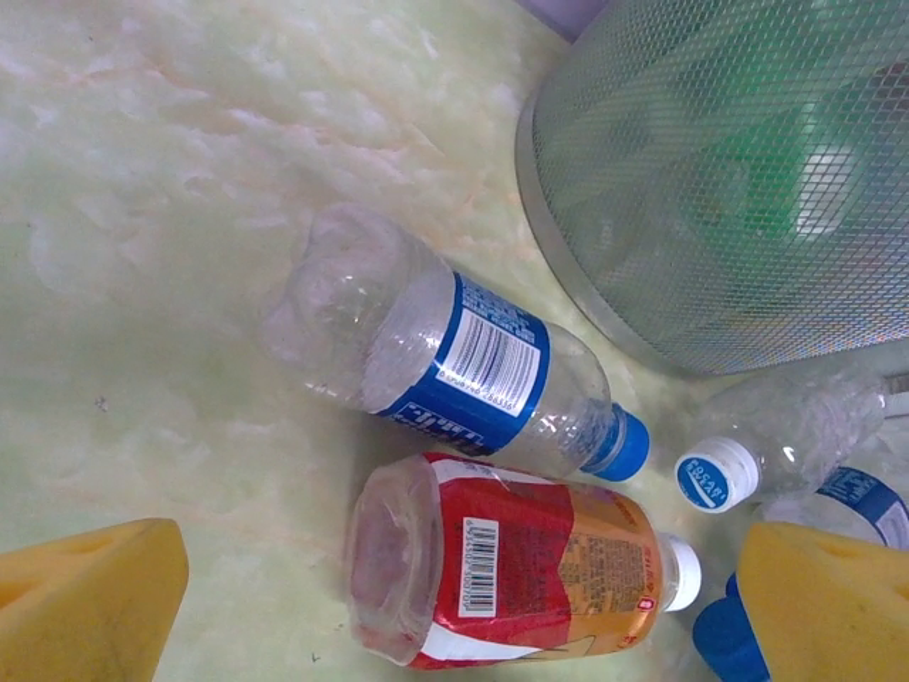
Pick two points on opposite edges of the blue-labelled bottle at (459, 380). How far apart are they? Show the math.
Actual size ≈ 5.1 cm
Edges: (432, 434), (501, 298)
Apparent size = √((501 - 432)² + (434 - 298)²) = 153 px
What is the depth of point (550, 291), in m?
0.284
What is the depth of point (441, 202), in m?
0.263
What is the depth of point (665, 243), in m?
0.237
